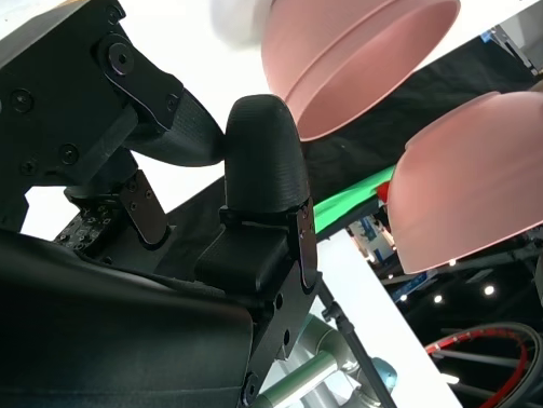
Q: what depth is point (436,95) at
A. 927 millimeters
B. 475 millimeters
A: A. 927 millimeters
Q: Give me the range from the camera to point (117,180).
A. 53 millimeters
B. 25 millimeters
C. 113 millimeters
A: C. 113 millimeters
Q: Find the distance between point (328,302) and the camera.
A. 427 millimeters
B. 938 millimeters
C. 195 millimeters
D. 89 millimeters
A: B. 938 millimeters
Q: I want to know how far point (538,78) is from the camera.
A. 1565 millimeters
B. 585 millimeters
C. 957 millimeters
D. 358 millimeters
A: C. 957 millimeters
